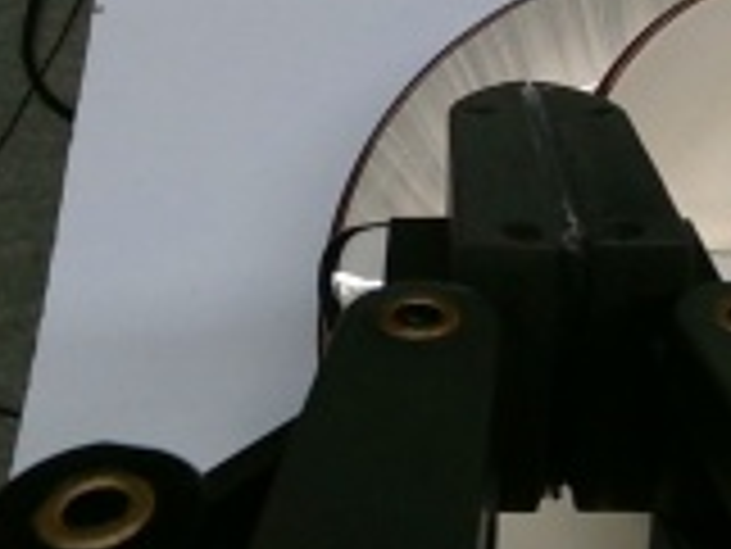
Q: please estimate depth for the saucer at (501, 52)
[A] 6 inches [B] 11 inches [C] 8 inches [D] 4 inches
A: [C] 8 inches
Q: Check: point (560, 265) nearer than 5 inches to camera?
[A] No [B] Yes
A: [B] Yes
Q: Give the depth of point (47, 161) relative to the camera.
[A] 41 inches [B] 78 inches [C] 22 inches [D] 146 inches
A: [A] 41 inches
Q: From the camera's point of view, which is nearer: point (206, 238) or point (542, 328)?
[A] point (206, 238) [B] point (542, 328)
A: [B] point (542, 328)
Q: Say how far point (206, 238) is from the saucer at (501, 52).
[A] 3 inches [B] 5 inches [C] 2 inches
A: [A] 3 inches
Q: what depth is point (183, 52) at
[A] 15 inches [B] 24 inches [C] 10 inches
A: [C] 10 inches
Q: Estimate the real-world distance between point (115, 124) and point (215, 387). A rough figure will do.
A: 3 inches
